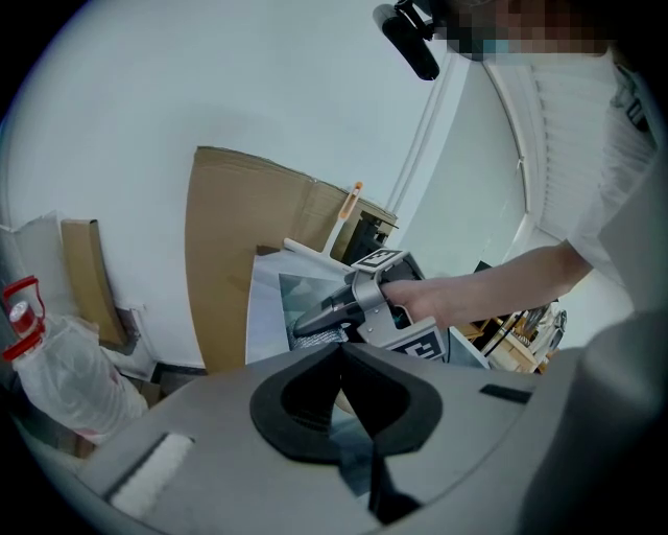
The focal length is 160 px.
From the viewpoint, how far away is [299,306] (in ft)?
1.24

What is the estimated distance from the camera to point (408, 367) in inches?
2.70

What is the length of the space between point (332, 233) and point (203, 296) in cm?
45.5

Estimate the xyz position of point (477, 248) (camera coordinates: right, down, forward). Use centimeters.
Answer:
(130.2, -16.0, 115.2)

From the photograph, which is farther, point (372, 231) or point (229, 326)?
point (229, 326)

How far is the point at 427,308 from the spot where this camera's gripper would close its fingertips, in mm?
93

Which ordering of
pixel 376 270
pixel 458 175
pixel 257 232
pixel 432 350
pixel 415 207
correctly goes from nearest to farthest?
pixel 432 350
pixel 376 270
pixel 257 232
pixel 415 207
pixel 458 175

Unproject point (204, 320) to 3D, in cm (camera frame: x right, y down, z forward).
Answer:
(-46.9, 19.5, 45.2)

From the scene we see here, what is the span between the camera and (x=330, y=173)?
407mm

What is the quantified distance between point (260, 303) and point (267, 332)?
0.179 feet

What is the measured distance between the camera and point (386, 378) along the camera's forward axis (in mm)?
63

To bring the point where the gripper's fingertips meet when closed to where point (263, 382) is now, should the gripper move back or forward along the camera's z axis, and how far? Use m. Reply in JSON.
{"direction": "back", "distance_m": 0.053}

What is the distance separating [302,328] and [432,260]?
40.07 inches

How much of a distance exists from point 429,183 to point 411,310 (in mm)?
761

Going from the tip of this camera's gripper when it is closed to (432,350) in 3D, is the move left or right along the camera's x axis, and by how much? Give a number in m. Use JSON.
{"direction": "right", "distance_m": 0.082}

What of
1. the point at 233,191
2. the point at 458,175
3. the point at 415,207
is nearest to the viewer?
the point at 233,191

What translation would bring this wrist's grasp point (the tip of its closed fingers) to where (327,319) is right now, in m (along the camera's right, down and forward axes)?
(-0.018, 0.014, 0.082)

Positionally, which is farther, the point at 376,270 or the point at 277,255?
the point at 277,255

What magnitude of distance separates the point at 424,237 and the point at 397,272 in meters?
0.78

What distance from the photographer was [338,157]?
0.39m

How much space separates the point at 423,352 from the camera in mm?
123

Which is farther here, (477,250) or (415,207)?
(477,250)

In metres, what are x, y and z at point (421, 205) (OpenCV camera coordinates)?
(0.413, -0.291, 0.678)

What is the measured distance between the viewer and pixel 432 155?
46.4cm

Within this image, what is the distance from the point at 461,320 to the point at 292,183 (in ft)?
1.41

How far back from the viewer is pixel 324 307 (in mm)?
202

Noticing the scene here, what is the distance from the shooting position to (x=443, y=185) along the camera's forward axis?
70.2 cm
